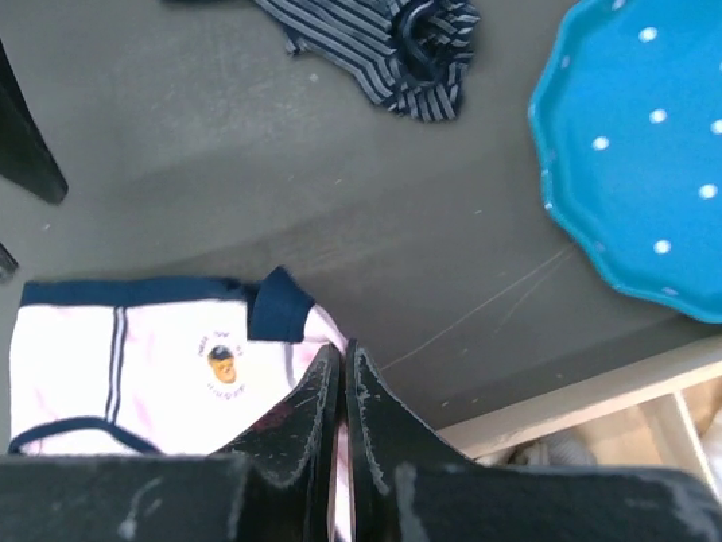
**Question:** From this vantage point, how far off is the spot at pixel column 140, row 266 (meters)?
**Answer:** Close to 0.311 m.

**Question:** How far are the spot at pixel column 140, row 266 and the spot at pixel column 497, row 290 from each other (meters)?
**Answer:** The distance is about 0.208 m.

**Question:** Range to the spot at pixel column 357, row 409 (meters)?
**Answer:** Maybe 0.097 m.

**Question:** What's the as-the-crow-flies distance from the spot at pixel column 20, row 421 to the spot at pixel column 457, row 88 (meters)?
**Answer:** Best guess: 0.321 m.

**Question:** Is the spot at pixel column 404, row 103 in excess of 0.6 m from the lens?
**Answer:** no

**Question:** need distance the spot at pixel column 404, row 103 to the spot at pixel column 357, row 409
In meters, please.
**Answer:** Approximately 0.236 m.

